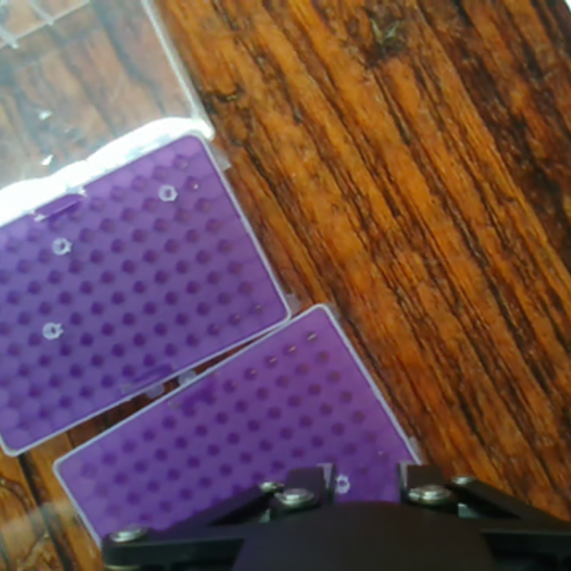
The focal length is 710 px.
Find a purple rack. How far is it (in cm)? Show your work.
Location: (110, 291)
Endpoints: (57, 199), (149, 386)
Size in the image = √((149 − 57)² + (386 − 199)²) = 208 px
Real size ≈ 7.9 cm
Distance from the camera = focal length × real size ÷ size in the image = 710 × 7.9 ÷ 208 = 27.0 cm
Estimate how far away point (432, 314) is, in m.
0.317
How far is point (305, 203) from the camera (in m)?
0.317
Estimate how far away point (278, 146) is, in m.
0.317
